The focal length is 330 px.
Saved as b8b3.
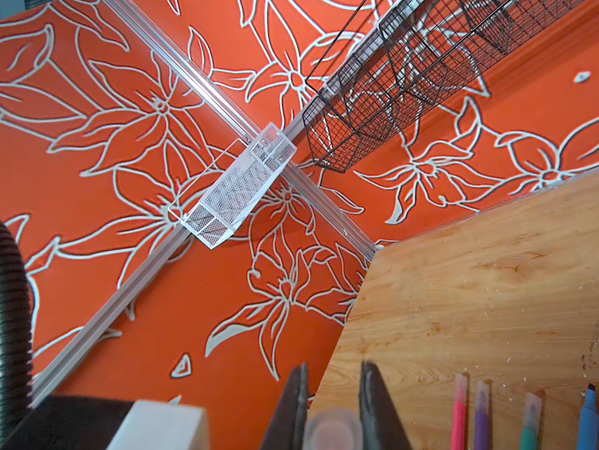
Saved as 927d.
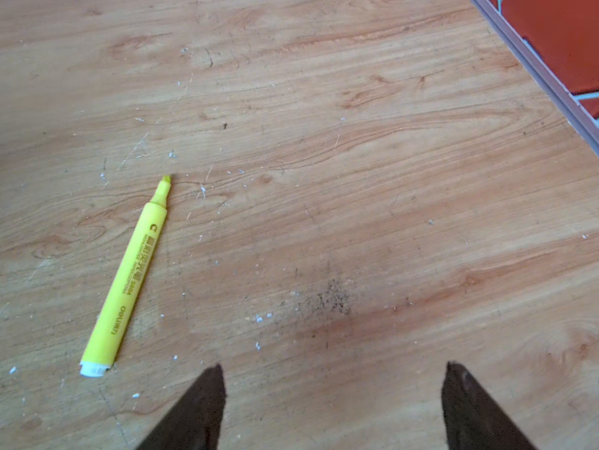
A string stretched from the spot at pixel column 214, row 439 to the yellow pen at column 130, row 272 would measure 15.3 cm.
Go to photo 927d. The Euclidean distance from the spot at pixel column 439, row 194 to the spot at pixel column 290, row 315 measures 13.5 cm.
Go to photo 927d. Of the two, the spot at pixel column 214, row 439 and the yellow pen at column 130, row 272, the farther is the yellow pen at column 130, row 272.
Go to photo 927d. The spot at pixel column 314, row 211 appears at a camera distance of 24.2 cm.
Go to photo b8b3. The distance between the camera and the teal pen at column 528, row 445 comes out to 34.3 cm.
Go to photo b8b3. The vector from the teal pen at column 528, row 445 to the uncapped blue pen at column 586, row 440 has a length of 5.6 cm.
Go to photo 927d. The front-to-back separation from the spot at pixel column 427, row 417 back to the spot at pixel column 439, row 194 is 5.4 cm.
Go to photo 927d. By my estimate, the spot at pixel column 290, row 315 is 21.4 cm from the camera.
